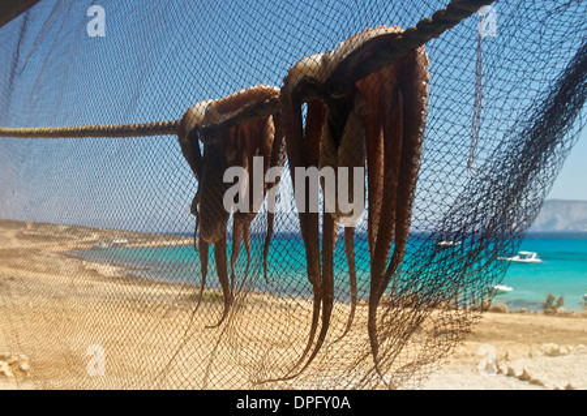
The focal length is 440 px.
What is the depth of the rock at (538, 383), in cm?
568.8
